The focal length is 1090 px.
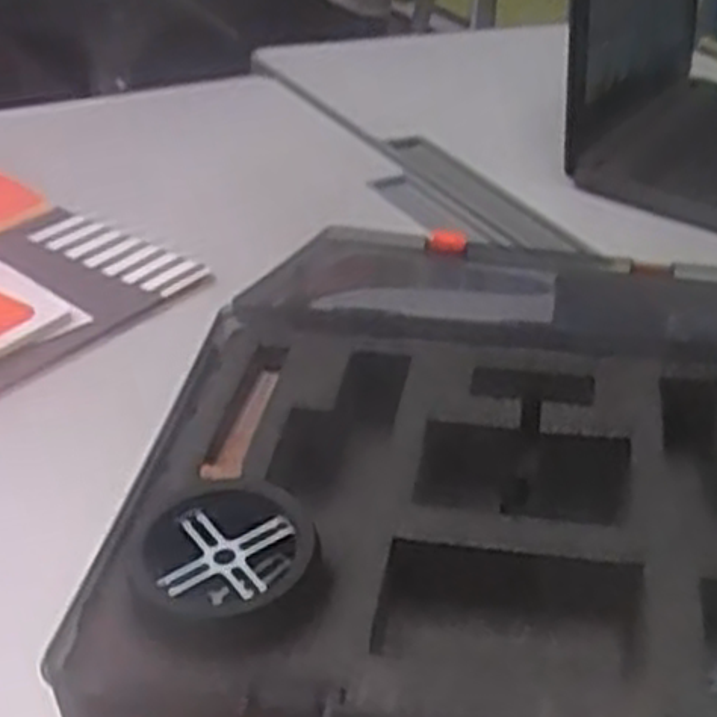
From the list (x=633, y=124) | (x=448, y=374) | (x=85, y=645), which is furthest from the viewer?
(x=633, y=124)

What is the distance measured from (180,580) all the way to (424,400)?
0.16m

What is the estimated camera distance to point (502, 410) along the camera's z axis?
0.47 m

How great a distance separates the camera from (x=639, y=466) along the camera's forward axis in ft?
1.47

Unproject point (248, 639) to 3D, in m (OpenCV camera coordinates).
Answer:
(-0.038, 0.097, 0.370)

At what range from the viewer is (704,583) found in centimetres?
38.4

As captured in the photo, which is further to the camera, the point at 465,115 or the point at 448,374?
the point at 465,115

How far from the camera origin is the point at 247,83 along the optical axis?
0.97 meters

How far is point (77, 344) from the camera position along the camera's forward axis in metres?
0.65

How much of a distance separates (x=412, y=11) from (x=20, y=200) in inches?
47.24

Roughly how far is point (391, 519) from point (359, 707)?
8.8 cm

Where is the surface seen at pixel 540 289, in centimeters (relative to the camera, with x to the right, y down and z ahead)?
(12.1, -4.4, 72.1)

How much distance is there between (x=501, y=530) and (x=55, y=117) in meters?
0.67

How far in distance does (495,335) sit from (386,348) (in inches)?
2.07

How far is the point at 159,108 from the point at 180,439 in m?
0.56

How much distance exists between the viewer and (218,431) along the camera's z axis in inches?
18.58

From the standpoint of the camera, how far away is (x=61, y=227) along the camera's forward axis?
2.444ft

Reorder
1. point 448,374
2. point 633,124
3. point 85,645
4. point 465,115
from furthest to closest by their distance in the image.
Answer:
1. point 465,115
2. point 633,124
3. point 448,374
4. point 85,645

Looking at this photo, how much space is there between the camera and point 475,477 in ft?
1.57

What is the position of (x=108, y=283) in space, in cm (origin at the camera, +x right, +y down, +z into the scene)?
(-15.4, -4.4, 70.6)

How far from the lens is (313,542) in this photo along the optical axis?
1.276ft

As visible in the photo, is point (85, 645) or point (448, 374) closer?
point (85, 645)
